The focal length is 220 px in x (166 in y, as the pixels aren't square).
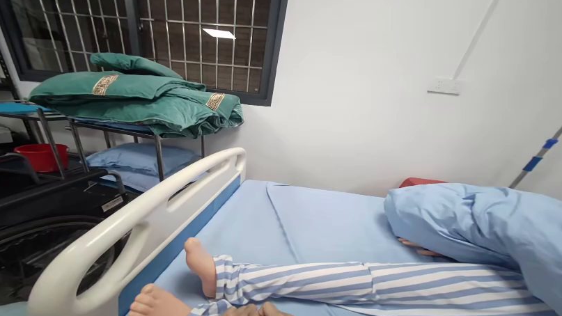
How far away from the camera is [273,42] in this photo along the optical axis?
1.244m

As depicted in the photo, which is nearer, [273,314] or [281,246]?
[273,314]

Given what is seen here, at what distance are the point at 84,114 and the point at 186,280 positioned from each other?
1.253 metres

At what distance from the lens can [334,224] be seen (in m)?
0.782

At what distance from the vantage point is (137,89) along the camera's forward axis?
0.968m

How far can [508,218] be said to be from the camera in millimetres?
495

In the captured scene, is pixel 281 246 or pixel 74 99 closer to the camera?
pixel 281 246

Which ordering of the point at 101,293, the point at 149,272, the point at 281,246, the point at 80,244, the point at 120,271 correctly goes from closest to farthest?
the point at 80,244
the point at 101,293
the point at 120,271
the point at 149,272
the point at 281,246

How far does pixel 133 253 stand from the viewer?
1.290 feet

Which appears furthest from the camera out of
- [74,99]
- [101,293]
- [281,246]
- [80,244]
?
[74,99]

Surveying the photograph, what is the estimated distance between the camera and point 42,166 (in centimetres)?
147.2

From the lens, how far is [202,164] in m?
0.610

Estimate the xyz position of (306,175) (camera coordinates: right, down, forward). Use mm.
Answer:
(163, 149, 1382)

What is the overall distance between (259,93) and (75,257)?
132.0 cm

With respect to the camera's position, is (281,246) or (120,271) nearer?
(120,271)

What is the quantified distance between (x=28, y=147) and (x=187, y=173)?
206.1cm

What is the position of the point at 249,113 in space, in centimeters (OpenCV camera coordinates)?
(-20.7, -38.3, 143.7)

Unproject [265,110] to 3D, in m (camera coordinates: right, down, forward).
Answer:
(-0.101, -0.398, 1.404)

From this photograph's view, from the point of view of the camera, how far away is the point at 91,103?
3.557ft

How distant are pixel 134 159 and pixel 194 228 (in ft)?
3.238

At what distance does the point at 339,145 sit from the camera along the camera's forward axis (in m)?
1.305

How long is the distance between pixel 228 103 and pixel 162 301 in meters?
1.118

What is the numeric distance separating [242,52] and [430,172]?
200.9 centimetres
